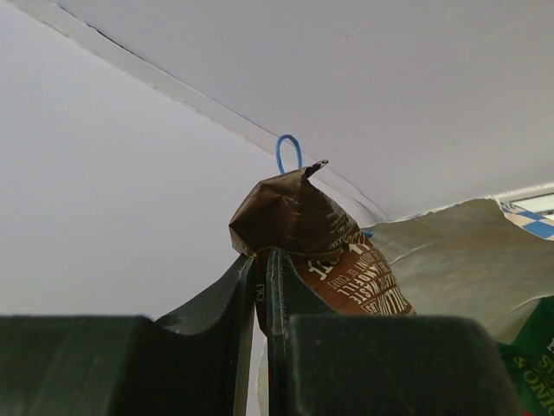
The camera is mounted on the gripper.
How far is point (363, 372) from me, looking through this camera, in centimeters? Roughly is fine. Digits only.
3
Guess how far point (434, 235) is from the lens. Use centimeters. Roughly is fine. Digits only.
26
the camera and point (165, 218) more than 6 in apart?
Yes.
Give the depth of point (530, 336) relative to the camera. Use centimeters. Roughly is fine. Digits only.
31
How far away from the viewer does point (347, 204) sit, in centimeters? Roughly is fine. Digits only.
55
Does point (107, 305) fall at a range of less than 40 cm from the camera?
Yes.
